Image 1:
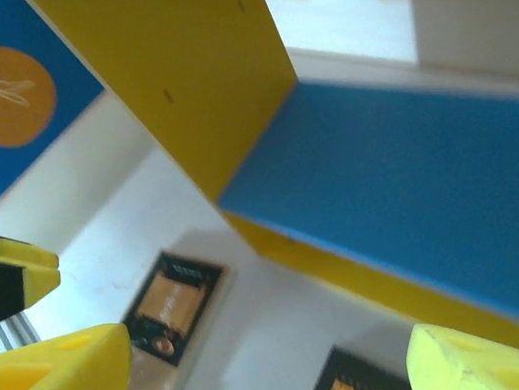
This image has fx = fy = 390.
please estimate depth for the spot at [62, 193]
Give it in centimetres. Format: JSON {"result_cm": 76.1}
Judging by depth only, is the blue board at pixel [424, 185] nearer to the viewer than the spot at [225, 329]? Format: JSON {"result": true}
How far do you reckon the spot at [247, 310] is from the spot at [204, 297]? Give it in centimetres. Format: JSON {"result_cm": 6.2}
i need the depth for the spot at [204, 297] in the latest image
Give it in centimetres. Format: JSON {"result_cm": 52.0}
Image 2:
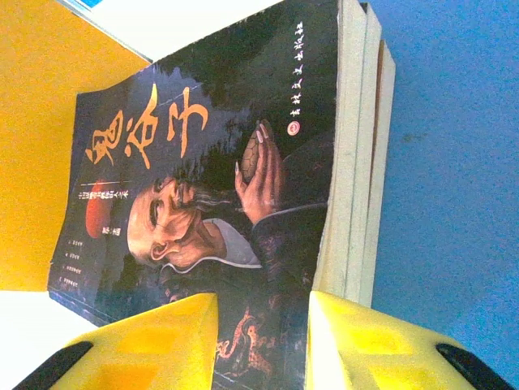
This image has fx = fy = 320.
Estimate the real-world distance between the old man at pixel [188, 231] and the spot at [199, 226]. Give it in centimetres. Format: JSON {"result_cm": 0.7}
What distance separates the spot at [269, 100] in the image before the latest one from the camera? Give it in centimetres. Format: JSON {"result_cm": 46.7}
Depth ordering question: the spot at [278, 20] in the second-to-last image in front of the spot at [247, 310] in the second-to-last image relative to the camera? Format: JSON {"result": false}
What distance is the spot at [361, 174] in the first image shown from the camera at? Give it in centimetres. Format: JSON {"result_cm": 37.7}
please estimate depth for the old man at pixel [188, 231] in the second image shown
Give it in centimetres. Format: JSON {"result_cm": 13.1}
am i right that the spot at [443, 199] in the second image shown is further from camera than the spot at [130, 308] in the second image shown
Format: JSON {"result": false}
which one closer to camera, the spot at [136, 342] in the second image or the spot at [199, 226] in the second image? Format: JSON {"result": "spot at [136, 342] in the second image"}
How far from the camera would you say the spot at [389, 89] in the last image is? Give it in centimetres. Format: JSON {"result_cm": 13.4}
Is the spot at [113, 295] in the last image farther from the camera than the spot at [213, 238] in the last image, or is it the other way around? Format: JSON {"result": "spot at [113, 295] in the last image"}
